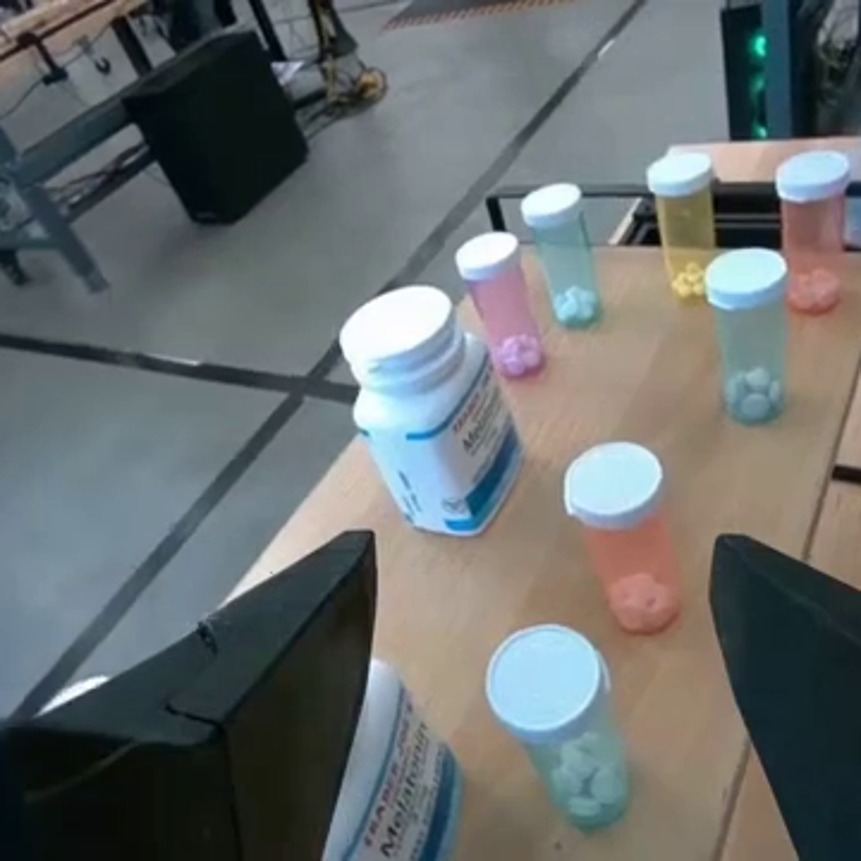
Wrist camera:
Give the distance from the end effector fingertips to the pink vial seen at (613, 479). Give it in centimetres.
10.1
Give the distance from the end effector fingertips to the pink bottle seen at (814, 171). Give it in centimetres.
25.1
Give the distance from the end effector fingertips to the white bottle seen at (431, 410). Give it in centimetres.
14.8
